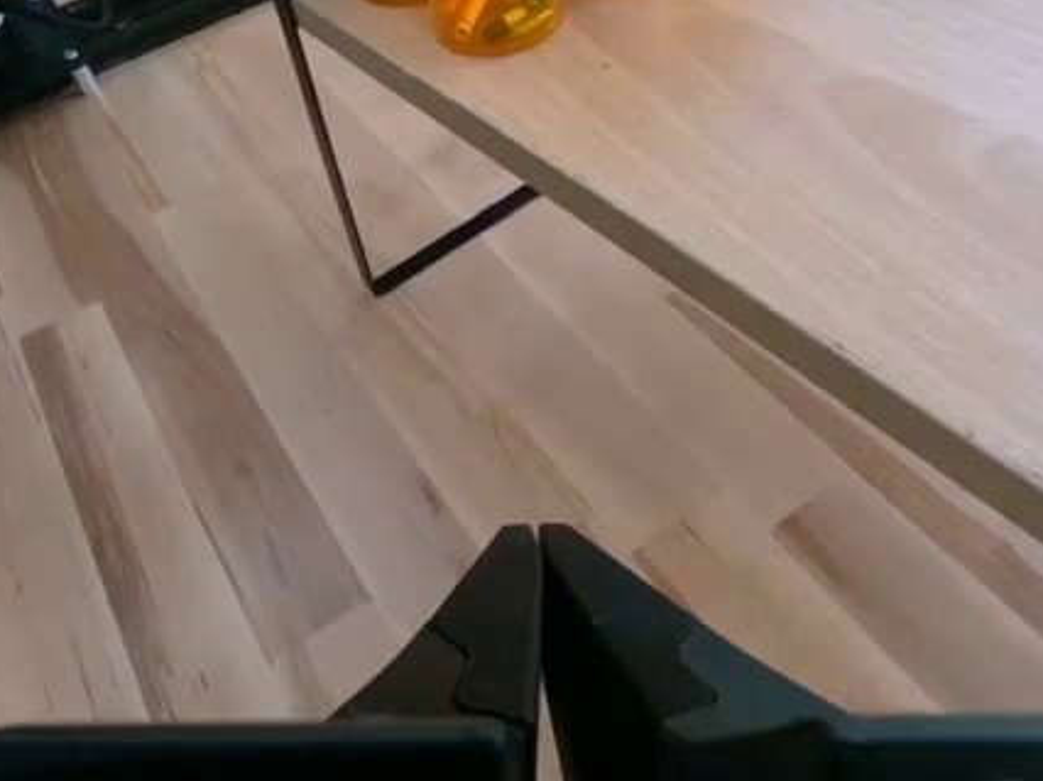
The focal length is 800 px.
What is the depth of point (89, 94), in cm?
52.3
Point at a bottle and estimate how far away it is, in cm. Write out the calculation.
Location: (522, 15)
Endpoints: (434, 17), (561, 17)
Size in pixels = 561 − 434 = 127 px
Real size ≈ 3.6 cm
Depth = focal length × real size / size in pixels = 800 × 3.6 / 127 = 22.7 cm
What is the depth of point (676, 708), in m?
0.060
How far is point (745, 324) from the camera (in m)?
0.168
